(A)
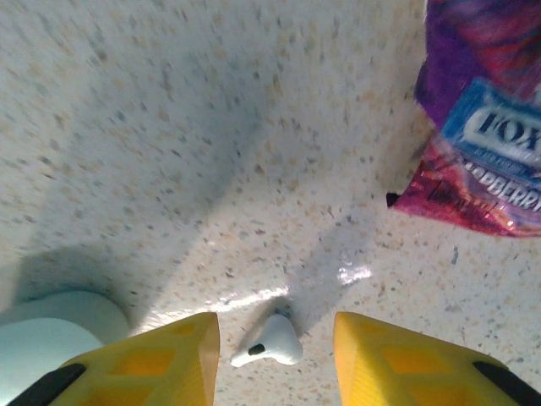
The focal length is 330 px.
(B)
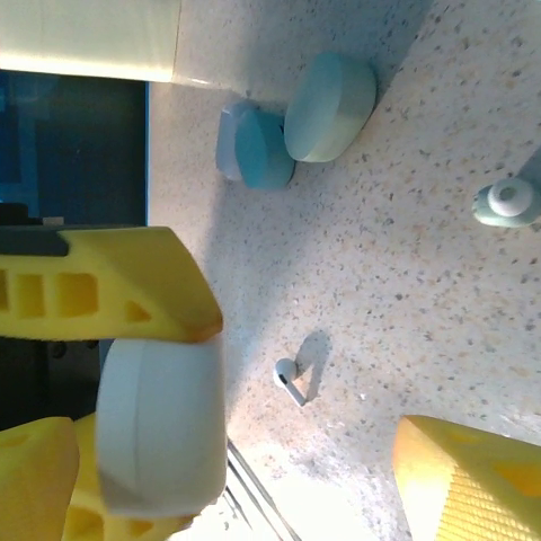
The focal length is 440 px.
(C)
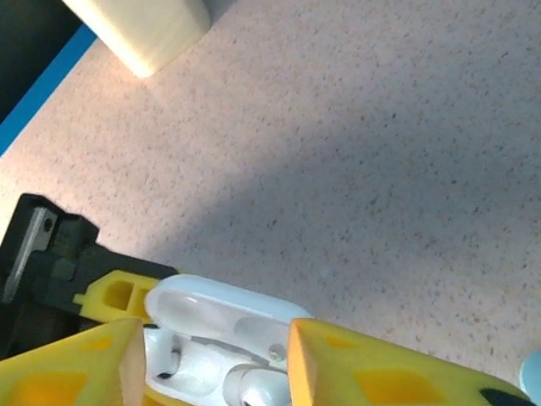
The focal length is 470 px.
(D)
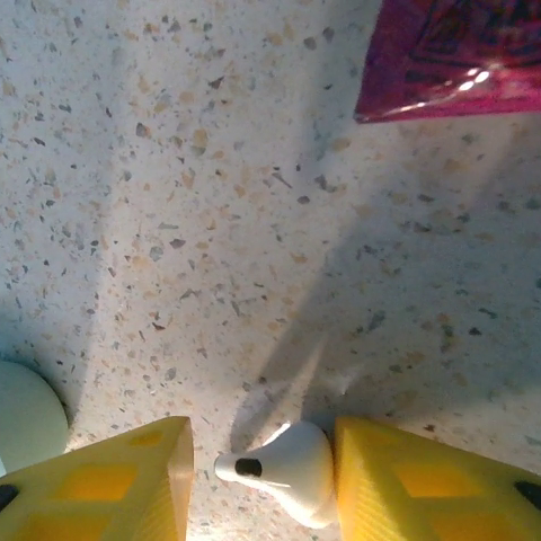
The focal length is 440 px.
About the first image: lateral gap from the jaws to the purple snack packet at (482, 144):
Right: 2 in.
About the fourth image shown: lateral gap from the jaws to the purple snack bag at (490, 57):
Right: 1 in.
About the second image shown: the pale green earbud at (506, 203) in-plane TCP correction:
Right: 3 in, up: 1 in.
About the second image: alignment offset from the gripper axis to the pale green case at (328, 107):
Right: 2 in, up: 2 in.
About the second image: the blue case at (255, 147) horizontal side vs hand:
Right.
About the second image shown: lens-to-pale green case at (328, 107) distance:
8 in.
